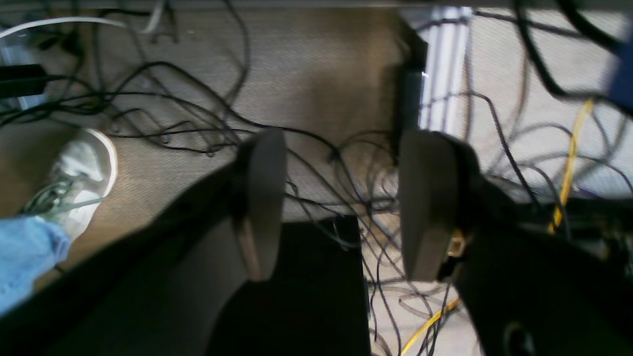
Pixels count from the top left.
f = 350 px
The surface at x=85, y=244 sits 94.0 centimetres from the camera.
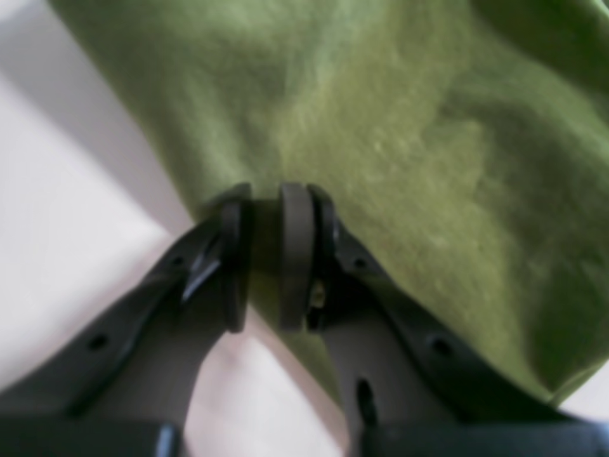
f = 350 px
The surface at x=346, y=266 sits 8.4 centimetres from the camera.
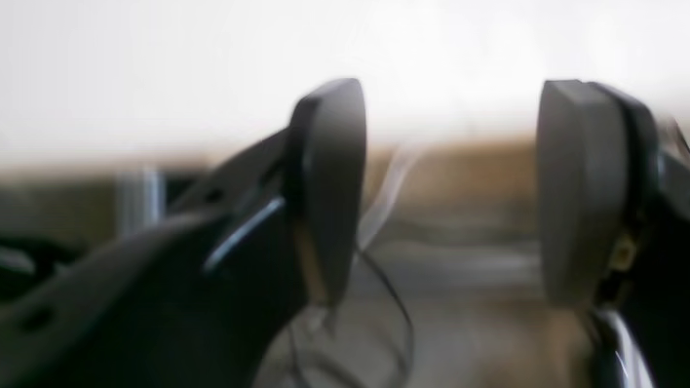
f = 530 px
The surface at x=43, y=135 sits 19.9 centimetres from the camera.
